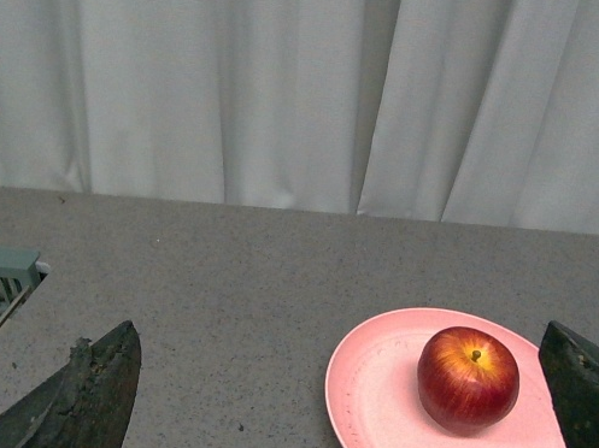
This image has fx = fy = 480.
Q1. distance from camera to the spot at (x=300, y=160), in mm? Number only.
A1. 699

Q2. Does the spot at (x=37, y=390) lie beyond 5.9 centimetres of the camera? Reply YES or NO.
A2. YES

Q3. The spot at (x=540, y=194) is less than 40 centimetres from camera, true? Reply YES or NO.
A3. NO

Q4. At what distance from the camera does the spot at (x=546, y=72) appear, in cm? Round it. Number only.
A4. 60

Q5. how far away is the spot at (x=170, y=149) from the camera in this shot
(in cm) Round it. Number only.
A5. 71

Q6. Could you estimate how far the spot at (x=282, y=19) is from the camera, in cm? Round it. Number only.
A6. 61

